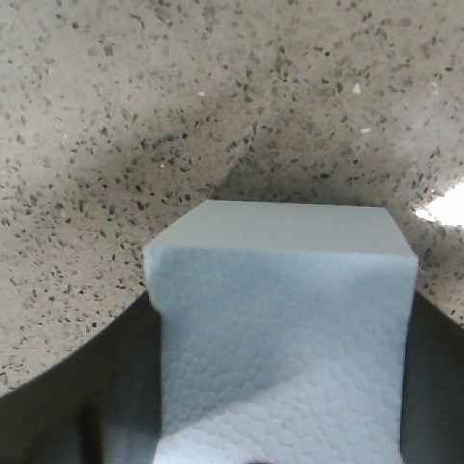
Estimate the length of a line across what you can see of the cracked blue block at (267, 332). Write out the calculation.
True size ≈ 5.1 cm
Endpoints: (162, 332), (406, 332)
Size in the image = 406 - 162 = 244 px
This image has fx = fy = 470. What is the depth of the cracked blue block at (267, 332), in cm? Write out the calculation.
Depth = focal length × true size / size in the image = 470 × 5.1 / 244 = 9.8 cm
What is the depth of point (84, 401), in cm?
6.9
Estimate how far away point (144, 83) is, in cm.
15.7
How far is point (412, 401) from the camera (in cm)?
9.7
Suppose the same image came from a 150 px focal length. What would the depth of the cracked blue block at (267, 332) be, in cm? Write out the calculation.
Depth = focal length × true size / size in the image = 150 × 5.1 / 244 = 3.1 cm
